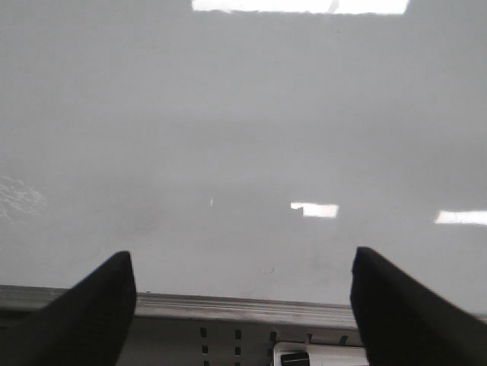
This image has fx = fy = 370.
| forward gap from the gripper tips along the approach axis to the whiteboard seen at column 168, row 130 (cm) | 20.4 |
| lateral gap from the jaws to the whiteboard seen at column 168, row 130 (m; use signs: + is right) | -0.062 |
